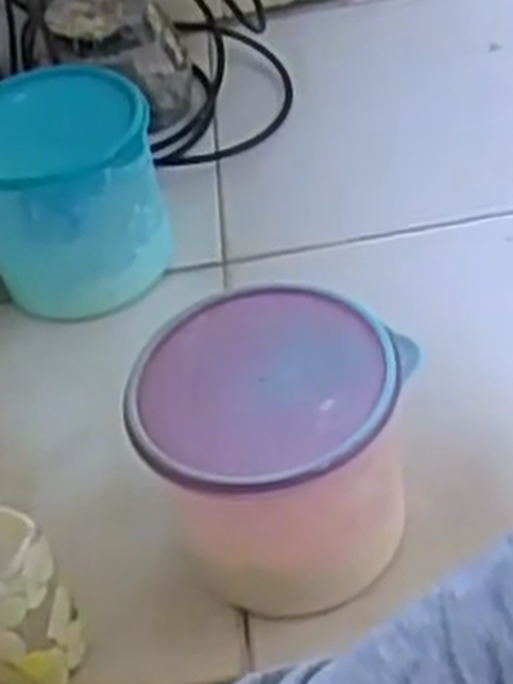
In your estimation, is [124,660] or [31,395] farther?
[31,395]

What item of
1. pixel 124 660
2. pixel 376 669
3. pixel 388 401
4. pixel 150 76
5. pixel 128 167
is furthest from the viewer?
pixel 150 76

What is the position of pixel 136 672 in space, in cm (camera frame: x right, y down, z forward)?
(-7.5, 20.8, 78.4)

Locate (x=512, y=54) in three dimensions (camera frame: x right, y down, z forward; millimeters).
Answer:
(248, -279, 1151)

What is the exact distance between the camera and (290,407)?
720 millimetres

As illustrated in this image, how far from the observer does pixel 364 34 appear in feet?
3.858

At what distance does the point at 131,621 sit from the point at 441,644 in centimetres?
40.6

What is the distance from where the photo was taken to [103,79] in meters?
1.024

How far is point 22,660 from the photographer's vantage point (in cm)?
76.6

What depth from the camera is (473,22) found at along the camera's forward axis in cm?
118.5

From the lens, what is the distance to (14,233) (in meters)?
0.949

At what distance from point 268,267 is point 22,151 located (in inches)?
9.01

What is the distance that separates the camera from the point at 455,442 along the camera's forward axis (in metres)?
0.889

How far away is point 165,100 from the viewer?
116.2cm

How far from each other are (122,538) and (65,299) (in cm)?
24.6

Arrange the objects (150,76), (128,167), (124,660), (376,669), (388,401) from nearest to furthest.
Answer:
(376,669), (388,401), (124,660), (128,167), (150,76)

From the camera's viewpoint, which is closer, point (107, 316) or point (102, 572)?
point (102, 572)

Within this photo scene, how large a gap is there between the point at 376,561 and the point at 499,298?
0.287 metres

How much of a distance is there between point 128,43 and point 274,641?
59.6 centimetres

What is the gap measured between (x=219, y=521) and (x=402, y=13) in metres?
0.670

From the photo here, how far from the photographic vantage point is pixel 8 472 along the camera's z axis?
928mm

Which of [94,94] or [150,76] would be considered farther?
[150,76]

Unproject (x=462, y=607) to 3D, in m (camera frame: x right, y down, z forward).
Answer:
(0.074, 0.095, 0.437)
